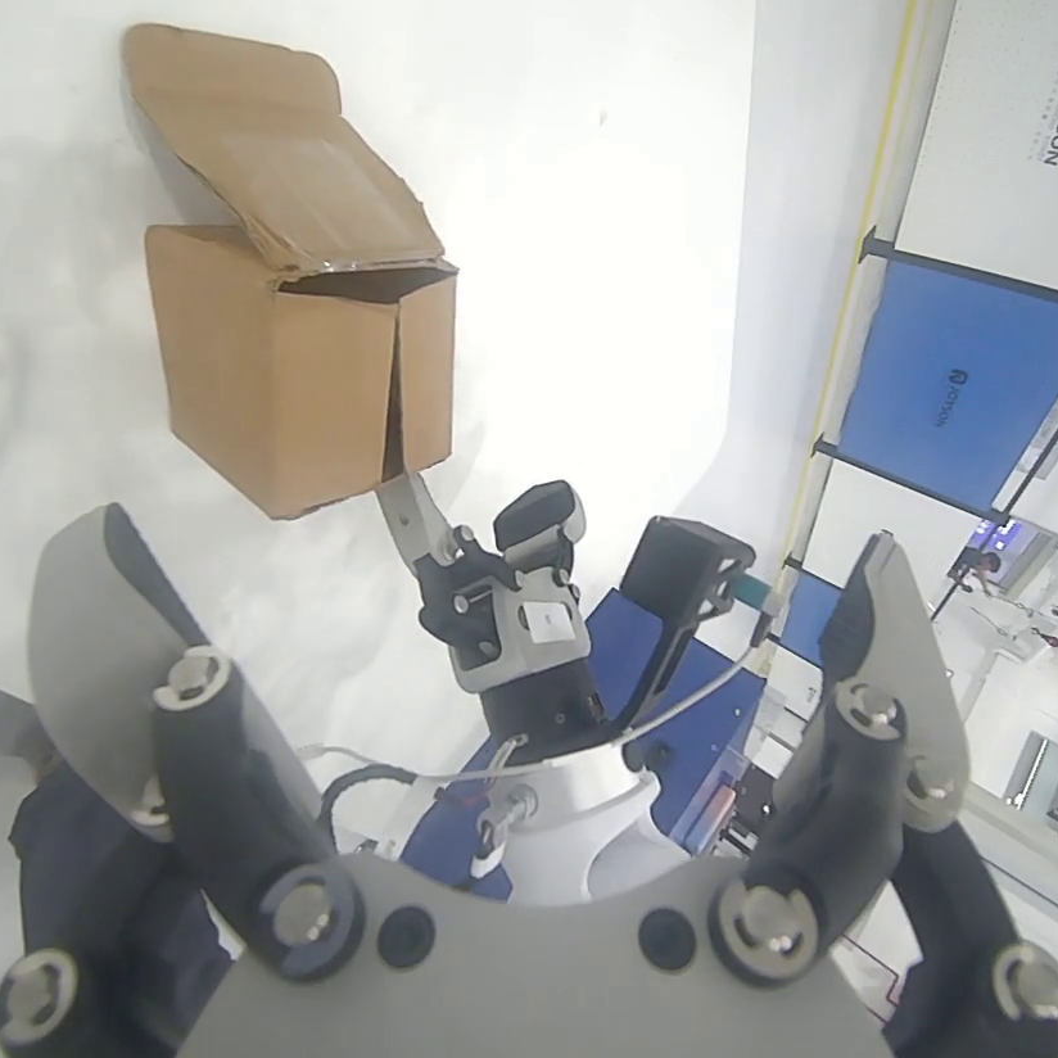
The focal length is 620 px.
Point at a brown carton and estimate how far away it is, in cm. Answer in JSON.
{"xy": [307, 322], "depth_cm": 18.5}
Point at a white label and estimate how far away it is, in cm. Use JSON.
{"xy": [547, 624], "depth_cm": 29.8}
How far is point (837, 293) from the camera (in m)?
3.021
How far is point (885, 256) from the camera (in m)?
2.897
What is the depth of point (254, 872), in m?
0.066
